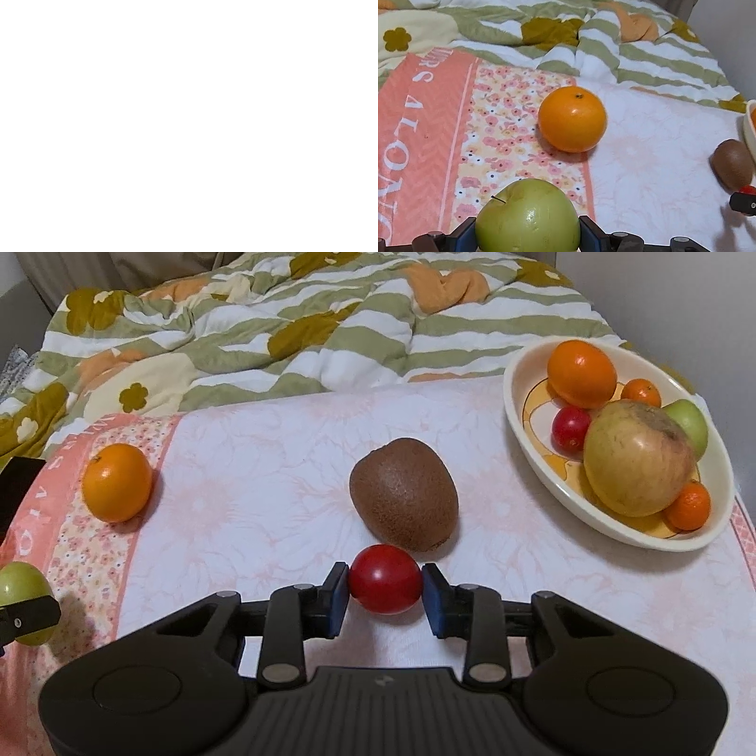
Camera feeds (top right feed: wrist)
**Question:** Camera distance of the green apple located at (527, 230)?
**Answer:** 121mm

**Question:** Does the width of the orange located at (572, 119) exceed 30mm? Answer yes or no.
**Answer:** Yes

